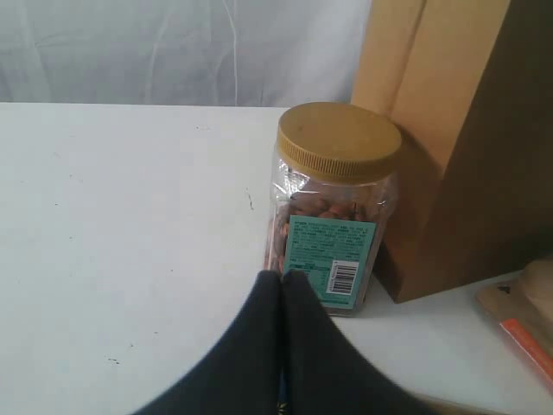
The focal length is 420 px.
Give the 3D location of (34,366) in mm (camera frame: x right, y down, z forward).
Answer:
(-169, 125, 303)

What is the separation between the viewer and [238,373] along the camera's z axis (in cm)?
7.0

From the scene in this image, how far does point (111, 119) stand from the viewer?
64.1cm

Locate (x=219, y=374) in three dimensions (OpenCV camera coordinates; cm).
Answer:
(-0.9, 3.0, 7.0)

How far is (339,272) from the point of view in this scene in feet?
1.06

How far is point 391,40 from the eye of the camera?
33.1 centimetres

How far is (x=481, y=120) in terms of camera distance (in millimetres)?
278

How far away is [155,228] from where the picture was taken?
43.8cm

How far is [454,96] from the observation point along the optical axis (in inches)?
10.93

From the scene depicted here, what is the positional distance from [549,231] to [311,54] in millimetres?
486

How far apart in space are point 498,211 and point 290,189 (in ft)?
0.59

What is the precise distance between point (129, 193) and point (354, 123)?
29.6cm

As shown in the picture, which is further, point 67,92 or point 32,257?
point 67,92

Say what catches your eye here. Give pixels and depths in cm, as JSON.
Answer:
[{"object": "nut jar", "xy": [333, 203], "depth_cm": 28.1}]

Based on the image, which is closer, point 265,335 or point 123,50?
point 265,335

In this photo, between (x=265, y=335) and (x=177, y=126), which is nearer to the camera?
(x=265, y=335)

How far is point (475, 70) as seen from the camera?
259 mm

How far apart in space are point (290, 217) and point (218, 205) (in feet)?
0.66
